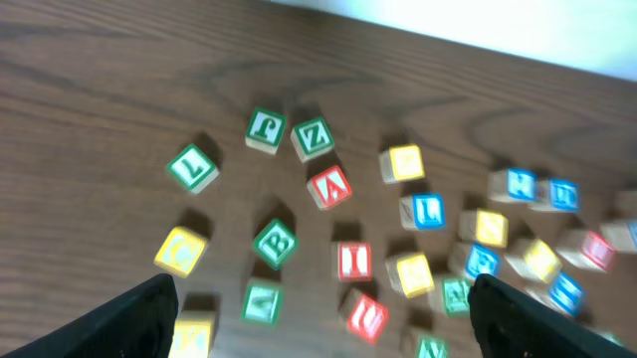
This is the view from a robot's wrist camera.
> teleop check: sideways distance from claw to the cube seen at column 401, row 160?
7.7 cm to the right
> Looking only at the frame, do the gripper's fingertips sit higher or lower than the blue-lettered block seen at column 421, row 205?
lower
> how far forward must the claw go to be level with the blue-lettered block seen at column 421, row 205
19.4 cm
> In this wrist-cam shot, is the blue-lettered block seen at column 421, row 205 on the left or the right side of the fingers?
right
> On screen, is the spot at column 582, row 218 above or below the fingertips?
above
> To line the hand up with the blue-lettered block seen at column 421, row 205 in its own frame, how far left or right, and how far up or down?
9.5 cm to the right, 8.5 cm down
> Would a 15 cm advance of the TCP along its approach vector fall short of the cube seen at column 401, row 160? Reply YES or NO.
YES
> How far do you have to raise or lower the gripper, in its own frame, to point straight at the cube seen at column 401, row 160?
4.8 cm down
